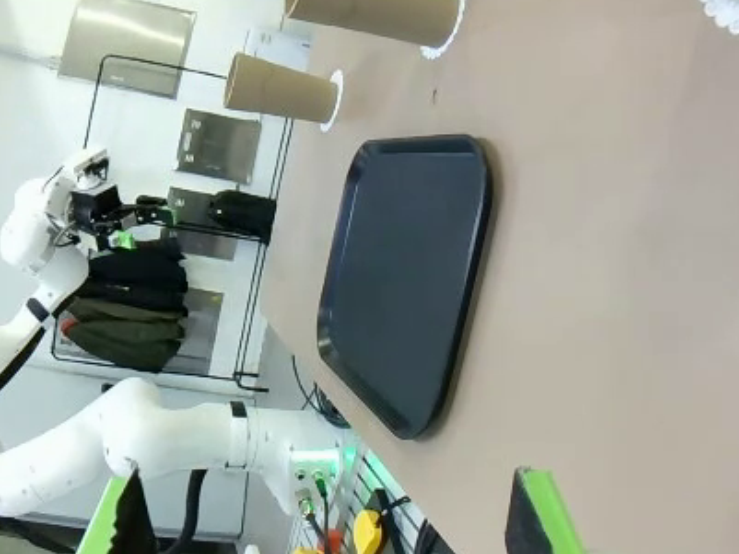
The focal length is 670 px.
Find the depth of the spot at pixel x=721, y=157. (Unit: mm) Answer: Around 307 mm
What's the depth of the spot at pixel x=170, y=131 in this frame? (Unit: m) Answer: Around 4.20 m
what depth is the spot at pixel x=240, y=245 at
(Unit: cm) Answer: Around 451 cm
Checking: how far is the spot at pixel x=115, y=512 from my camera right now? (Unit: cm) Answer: Around 13 cm
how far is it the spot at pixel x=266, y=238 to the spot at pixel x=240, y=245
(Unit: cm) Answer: Around 25 cm
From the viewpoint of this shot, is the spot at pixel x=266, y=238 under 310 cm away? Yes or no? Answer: No
